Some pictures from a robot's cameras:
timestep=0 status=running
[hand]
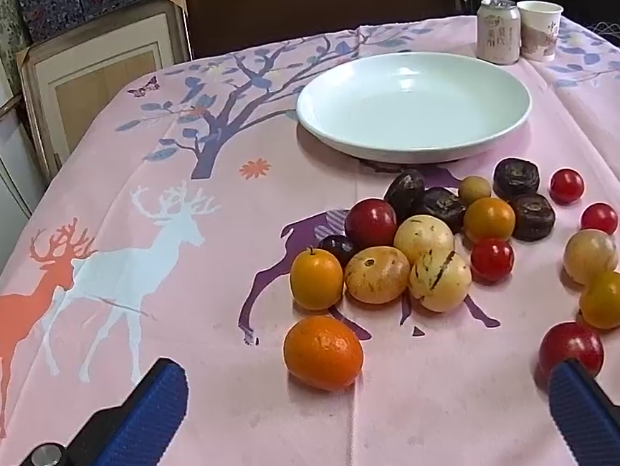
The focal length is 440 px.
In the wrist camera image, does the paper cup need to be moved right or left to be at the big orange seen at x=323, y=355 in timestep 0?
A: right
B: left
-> B
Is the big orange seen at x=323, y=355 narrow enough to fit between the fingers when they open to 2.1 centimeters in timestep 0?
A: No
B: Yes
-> A
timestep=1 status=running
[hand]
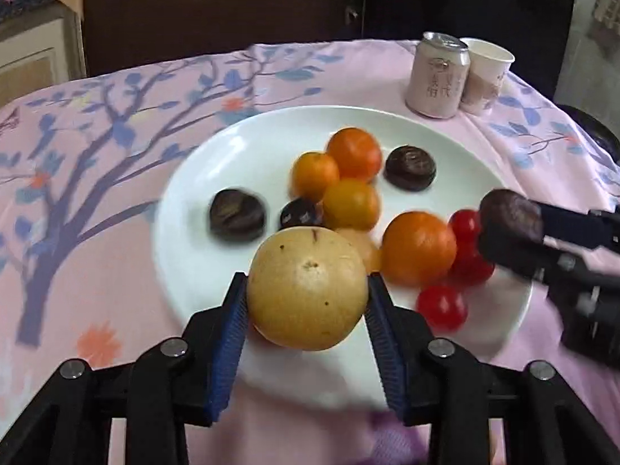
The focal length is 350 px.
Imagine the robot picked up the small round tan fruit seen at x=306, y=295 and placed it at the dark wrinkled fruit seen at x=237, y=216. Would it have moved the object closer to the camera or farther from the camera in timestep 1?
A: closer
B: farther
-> B
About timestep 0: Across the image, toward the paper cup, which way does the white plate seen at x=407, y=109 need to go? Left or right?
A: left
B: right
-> B
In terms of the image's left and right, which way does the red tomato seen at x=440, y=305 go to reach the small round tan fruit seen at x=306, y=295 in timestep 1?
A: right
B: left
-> B
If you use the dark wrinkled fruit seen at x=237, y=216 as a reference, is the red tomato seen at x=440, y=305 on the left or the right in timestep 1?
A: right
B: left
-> A
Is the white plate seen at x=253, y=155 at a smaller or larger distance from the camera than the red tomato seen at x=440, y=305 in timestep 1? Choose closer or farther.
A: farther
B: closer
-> A
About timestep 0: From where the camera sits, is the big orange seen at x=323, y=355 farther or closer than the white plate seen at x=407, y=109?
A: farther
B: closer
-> B
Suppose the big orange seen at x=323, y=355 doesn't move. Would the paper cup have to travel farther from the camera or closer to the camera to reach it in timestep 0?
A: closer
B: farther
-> A
